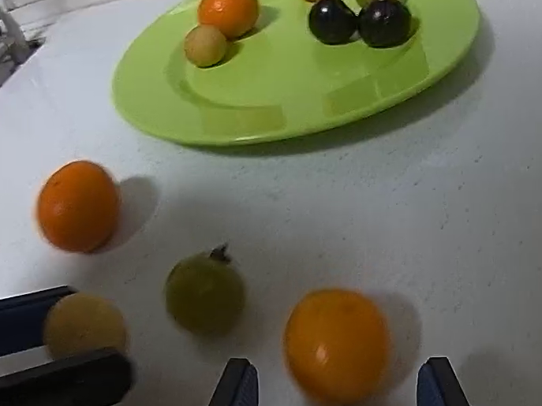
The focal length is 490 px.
Query: Is the green plate located at (279,83) located up or down from the orange located at (336,344), as seen in the picture?
Result: up
Query: Is the 10 mm opening of the gripper too small for the orange located at (336,344)? Answer yes or no.
Result: yes
Query: In terms of distance from the camera, is the orange located at (336,344) closer or farther than the green plate located at (279,83)?
Result: closer
